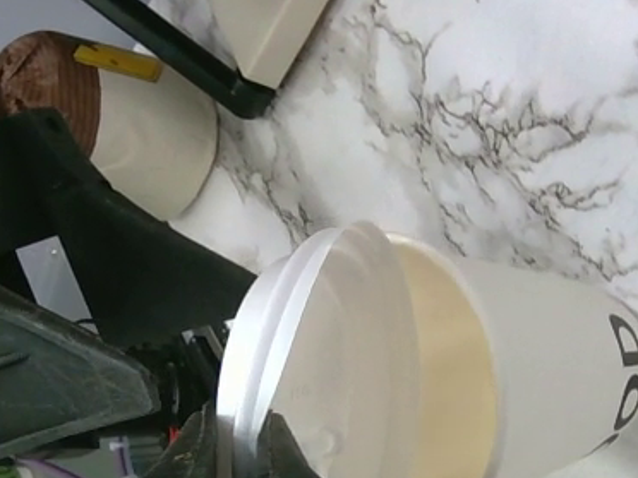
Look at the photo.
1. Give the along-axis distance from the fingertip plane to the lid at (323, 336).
1.2 centimetres
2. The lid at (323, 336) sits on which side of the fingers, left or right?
Right
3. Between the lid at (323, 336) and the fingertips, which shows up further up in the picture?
The lid at (323, 336)
